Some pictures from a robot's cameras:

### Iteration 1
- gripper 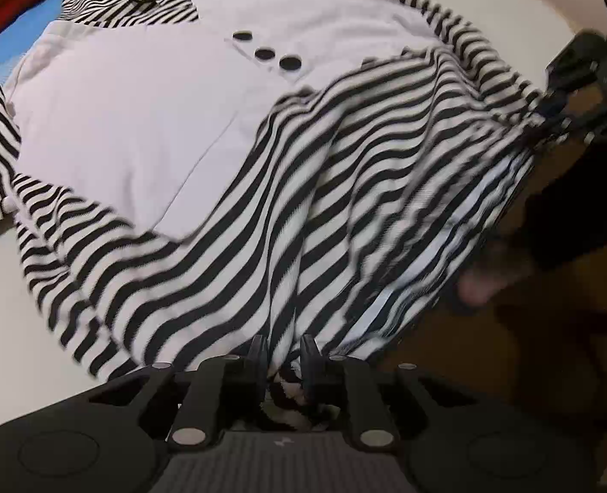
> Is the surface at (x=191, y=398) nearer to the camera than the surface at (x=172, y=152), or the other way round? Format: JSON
{"answer": "surface at (x=191, y=398)"}
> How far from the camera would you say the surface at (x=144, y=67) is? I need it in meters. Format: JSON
{"answer_m": 0.257}
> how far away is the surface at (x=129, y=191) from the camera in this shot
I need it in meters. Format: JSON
{"answer_m": 0.204}
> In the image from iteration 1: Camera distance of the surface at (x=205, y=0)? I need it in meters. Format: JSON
{"answer_m": 0.325}
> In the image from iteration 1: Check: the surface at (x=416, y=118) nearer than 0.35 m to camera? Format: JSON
{"answer": true}

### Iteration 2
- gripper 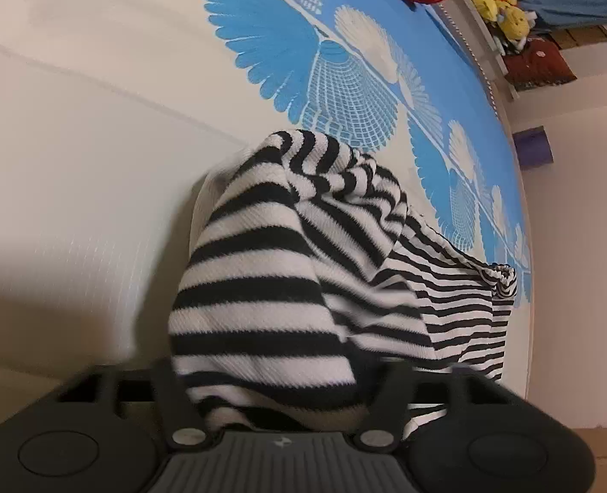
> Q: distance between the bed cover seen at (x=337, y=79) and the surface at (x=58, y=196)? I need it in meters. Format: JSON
{"answer_m": 0.266}
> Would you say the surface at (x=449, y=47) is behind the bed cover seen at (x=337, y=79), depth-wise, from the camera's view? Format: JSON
{"answer": true}
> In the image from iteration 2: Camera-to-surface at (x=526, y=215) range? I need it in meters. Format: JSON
{"answer_m": 1.078}
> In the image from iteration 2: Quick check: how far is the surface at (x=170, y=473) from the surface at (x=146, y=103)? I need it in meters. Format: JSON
{"answer_m": 0.169}
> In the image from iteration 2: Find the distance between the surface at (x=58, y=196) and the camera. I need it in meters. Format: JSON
{"answer_m": 0.111}
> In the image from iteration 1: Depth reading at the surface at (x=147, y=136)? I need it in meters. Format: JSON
{"answer_m": 0.219}
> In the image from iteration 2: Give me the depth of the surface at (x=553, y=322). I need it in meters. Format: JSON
{"answer_m": 1.083}
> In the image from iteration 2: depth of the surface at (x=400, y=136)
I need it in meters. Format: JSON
{"answer_m": 0.363}
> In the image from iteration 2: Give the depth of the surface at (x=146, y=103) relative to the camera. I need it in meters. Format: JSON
{"answer_m": 0.147}
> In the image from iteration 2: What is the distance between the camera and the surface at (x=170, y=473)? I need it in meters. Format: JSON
{"answer_m": 0.044}
